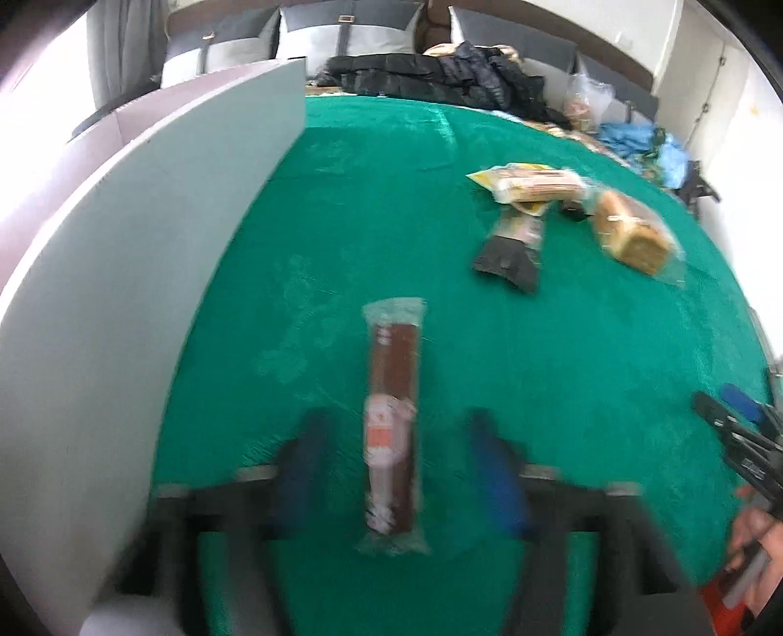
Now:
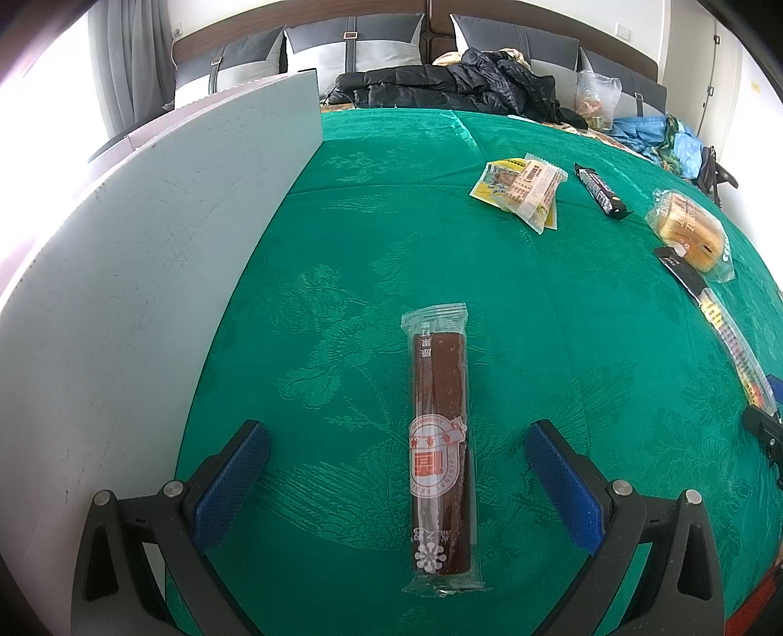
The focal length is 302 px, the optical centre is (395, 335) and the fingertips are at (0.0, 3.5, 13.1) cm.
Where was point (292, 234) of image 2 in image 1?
[270, 221]
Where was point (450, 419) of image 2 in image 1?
[401, 400]
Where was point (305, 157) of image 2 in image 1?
[287, 144]
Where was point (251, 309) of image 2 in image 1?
[229, 292]
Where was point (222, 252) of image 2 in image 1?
[204, 238]
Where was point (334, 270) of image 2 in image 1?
[306, 259]
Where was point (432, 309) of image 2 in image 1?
[391, 302]
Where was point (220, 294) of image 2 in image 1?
[201, 278]
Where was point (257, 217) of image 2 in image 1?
[238, 204]
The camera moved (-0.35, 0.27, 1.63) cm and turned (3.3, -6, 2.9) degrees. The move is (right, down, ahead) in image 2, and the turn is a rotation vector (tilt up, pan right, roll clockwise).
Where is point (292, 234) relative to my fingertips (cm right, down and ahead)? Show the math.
Same point in image 1: (270, 221)
Lens distortion: too large to triangulate
Estimated depth ≈ 18.9 cm
Right of the camera ≈ -7.0 cm
Down from the camera ≈ -7.0 cm
From the fingertips = (right, down, depth) - fingertips = (-7.0, -7.0, 18.9) - (0.0, 3.5, 13.1) = (-7.0, -10.5, 5.8) cm
Between the fingers? no
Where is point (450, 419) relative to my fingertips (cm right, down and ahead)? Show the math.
Same point in image 1: (401, 400)
Lens distortion: too large to triangulate
Estimated depth ≈ 10.0 cm
Right of the camera ≈ 1.9 cm
Down from the camera ≈ 2.9 cm
From the fingertips = (right, down, depth) - fingertips = (1.9, 2.9, 10.0) - (0.0, 3.5, 13.1) = (1.9, -0.6, -3.1) cm
Between the fingers? maybe
